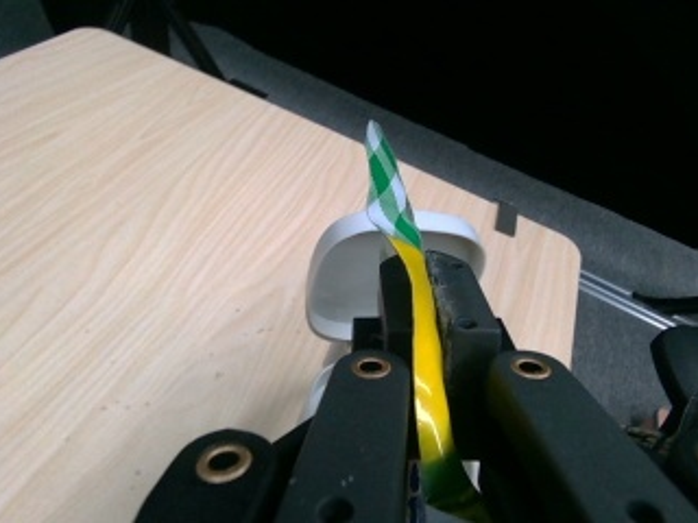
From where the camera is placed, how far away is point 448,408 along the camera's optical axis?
0.263ft

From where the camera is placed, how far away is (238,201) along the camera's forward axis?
1.388ft

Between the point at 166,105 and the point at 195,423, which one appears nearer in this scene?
the point at 195,423

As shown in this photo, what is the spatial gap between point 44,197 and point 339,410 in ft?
1.33

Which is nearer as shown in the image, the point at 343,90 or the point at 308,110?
the point at 308,110

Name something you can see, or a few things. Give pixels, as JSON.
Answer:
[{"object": "yellow film", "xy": [424, 360]}]

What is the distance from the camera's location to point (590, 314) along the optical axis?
4.308ft

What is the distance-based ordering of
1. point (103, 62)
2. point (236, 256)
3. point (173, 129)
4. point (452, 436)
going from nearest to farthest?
point (452, 436), point (236, 256), point (173, 129), point (103, 62)

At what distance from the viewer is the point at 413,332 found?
85mm

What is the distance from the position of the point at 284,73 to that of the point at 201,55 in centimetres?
26.7

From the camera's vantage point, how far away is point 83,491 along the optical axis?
10.33 inches

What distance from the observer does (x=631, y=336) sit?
1.30 metres

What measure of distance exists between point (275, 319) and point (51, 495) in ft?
0.53

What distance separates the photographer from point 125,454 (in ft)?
0.91

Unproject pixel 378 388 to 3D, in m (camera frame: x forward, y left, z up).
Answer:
(0.067, -0.004, -0.018)

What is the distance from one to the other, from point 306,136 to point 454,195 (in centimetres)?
16.8

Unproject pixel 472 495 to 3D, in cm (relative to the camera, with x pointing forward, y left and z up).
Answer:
(7.5, -2.0, -3.8)

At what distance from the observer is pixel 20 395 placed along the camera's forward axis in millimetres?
288
